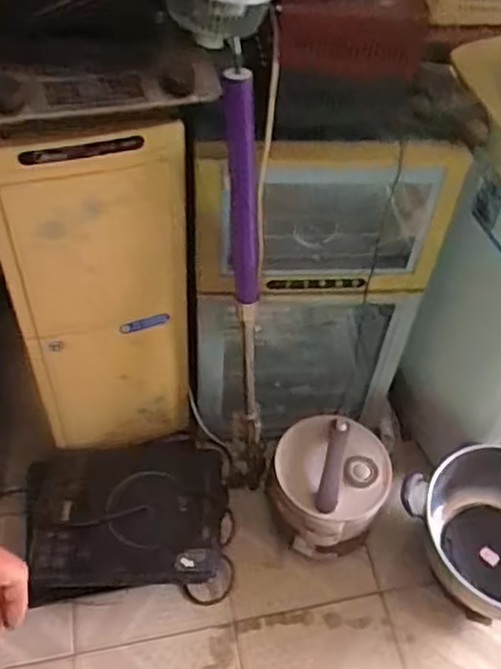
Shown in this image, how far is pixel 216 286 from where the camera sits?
1153 mm

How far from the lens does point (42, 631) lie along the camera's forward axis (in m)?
1.281

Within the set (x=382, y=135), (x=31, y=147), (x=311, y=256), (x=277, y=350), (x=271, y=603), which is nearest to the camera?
(x=31, y=147)

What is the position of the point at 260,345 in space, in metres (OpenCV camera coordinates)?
(0.025, 0.026, 1.643)

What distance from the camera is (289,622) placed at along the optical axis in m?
1.329

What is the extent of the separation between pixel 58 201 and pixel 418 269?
1.972 feet

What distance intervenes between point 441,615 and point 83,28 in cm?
122.1

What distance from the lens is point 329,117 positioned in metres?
0.938

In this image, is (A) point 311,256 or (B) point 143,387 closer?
(A) point 311,256

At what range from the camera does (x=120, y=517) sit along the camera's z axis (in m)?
1.324

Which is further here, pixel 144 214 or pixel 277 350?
pixel 277 350

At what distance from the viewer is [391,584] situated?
1384 millimetres

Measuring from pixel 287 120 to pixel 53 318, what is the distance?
1.681ft

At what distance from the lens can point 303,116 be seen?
94.0cm

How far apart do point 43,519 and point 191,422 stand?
36.5cm

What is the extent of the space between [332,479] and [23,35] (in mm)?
896

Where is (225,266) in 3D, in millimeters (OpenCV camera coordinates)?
(-41, -114, 1120)

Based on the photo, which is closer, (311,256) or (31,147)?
(31,147)

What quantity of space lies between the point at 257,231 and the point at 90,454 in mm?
676

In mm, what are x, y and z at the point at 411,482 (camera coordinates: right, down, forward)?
(311, 285, 1307)

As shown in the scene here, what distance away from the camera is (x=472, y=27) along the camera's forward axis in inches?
47.64

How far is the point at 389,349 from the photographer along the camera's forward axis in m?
1.360

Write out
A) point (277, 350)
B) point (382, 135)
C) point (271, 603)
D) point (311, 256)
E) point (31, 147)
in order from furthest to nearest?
point (277, 350), point (271, 603), point (311, 256), point (382, 135), point (31, 147)
